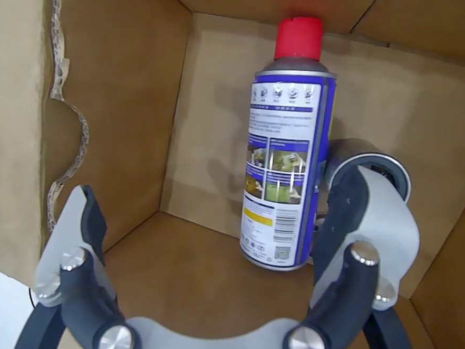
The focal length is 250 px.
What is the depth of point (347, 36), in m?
0.20
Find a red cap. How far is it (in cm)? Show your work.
Location: (299, 36)
Edges: (277, 37), (322, 39)
Size in the image = sqrt((322 - 277)^2 + (39 - 37)^2) = 45 px
True size: about 3.2 cm
Depth = focal length * true size / size in the image = 250 * 3.2 / 45 = 17.8 cm
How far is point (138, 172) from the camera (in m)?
0.23
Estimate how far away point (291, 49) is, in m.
0.18
